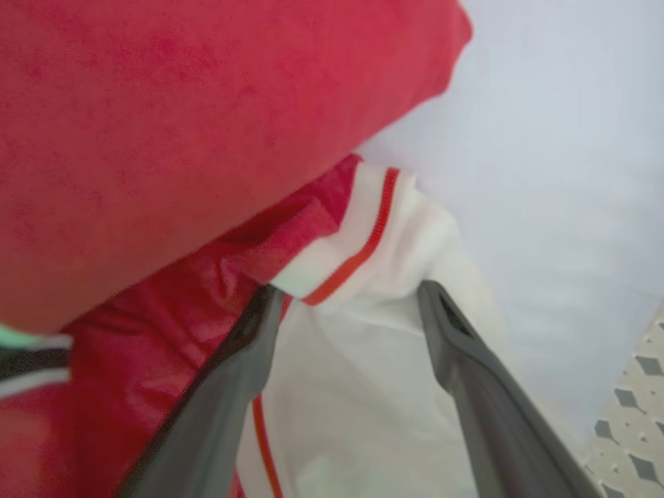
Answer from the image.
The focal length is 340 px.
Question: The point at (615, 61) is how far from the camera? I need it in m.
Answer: It's roughly 0.107 m from the lens.

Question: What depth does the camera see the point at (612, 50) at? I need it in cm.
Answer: Maybe 10.7 cm.

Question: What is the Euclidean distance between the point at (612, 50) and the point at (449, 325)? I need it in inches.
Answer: Just about 4.3 in.

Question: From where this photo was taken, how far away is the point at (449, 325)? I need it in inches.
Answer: Maybe 3.4 in.

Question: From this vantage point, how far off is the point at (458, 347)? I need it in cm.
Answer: It's 7.9 cm away.

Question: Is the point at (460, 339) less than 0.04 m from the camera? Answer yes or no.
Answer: No.

